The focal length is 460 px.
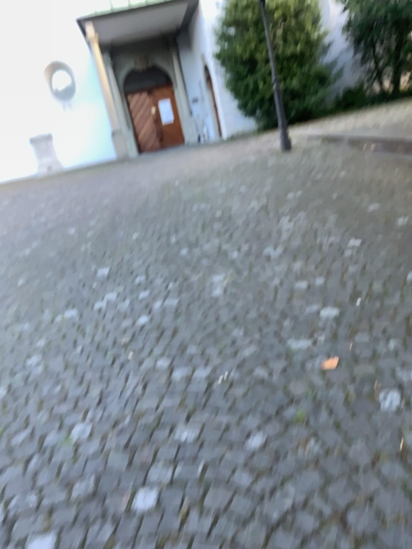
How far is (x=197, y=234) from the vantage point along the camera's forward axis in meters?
4.75

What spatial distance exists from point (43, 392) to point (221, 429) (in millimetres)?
1098

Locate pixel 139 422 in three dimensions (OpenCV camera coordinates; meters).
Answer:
(-0.29, 0.69, 2.05)

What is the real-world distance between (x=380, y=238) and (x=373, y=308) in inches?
46.4

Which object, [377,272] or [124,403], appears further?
[377,272]

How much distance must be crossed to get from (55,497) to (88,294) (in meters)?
2.18

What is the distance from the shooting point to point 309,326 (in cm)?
253

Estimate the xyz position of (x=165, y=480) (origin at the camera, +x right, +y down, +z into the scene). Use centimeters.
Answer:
(-15, 78, 170)

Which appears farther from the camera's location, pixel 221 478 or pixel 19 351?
pixel 19 351

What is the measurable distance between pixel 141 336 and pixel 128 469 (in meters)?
1.13

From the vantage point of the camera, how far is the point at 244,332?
2.62 m

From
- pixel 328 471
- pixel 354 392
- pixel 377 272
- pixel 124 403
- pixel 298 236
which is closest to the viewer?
pixel 328 471

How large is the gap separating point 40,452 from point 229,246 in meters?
2.53

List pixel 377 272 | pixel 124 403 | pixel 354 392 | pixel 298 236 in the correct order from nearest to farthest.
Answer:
pixel 354 392, pixel 124 403, pixel 377 272, pixel 298 236

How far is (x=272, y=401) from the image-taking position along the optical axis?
78.4 inches

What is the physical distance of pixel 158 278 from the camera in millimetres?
3777

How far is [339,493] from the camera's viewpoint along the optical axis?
1489 millimetres

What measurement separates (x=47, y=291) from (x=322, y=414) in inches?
114

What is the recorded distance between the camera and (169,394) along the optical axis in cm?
220

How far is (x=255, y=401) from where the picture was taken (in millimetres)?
2018

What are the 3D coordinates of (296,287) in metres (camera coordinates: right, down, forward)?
(0.60, 0.12, 3.03)

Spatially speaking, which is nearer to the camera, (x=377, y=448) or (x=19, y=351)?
(x=377, y=448)

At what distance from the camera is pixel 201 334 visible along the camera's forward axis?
107 inches
